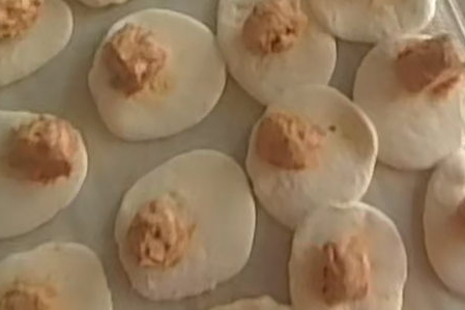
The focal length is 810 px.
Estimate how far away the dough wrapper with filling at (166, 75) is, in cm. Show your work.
Endpoints: (88, 75), (227, 75)
True span ≈ 9.6 cm
Span in pixels = 227 - 88 = 139 px
Distance from the camera = focal length × true span / span in pixels = 810 × 9.6 / 139 = 55.9 cm
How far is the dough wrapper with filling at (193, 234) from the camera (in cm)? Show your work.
Endpoints: (185, 153), (185, 299)
True span ≈ 9.8 cm
Span in pixels = 299 - 153 = 146 px
Distance from the camera = focal length × true span / span in pixels = 810 × 9.8 / 146 = 54.4 cm
